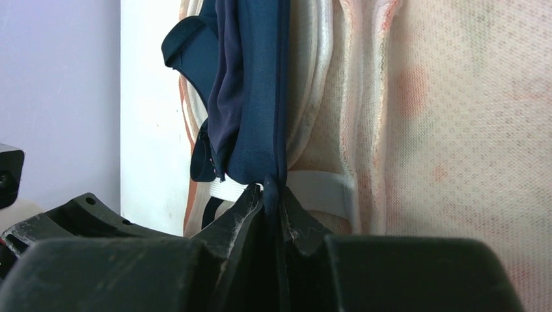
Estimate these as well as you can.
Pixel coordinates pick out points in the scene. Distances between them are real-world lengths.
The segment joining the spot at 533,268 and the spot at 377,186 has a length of 2.2 inches.
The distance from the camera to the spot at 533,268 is 3.5 inches.
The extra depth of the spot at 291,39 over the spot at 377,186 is 1.1 inches.
